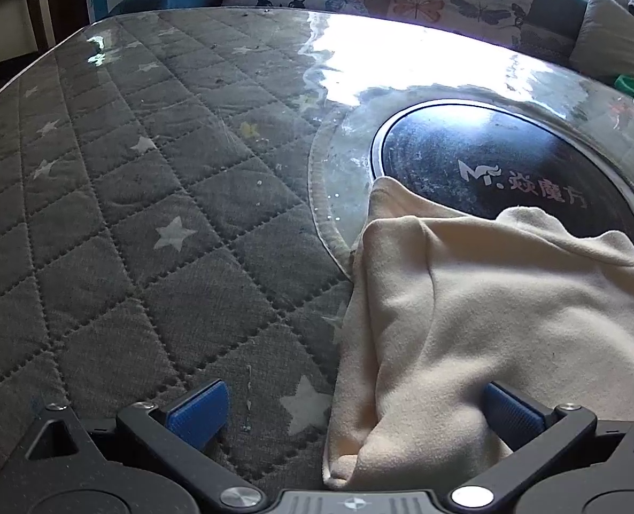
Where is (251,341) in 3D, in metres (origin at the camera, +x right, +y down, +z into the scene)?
(-0.030, 0.037, 0.174)

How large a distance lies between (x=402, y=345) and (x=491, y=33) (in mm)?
1756

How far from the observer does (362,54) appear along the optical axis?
38.5 centimetres

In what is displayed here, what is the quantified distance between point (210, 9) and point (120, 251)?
0.46m

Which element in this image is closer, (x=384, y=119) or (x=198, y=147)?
(x=198, y=147)

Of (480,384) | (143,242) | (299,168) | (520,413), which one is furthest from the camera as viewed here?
(299,168)

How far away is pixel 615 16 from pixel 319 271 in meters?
2.07

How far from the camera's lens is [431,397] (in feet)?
0.43

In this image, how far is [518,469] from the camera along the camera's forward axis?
2.38 inches

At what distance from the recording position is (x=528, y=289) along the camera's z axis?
0.17 metres

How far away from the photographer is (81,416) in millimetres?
144

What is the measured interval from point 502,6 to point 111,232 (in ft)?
5.92

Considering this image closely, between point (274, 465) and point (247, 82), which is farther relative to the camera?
point (247, 82)

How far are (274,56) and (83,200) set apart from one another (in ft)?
0.79

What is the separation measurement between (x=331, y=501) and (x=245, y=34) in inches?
18.81

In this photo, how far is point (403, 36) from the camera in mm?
444

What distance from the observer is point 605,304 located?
0.581 ft

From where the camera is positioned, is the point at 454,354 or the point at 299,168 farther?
the point at 299,168

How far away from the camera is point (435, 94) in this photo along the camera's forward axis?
34.2 cm

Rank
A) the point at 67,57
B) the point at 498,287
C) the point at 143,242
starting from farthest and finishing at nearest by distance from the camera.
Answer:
the point at 67,57
the point at 143,242
the point at 498,287

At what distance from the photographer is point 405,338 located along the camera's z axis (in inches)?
5.98

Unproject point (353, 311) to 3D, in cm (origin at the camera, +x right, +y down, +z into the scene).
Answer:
(1.6, 2.4, 17.3)

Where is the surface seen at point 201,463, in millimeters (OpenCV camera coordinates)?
(-25, 42, 71)
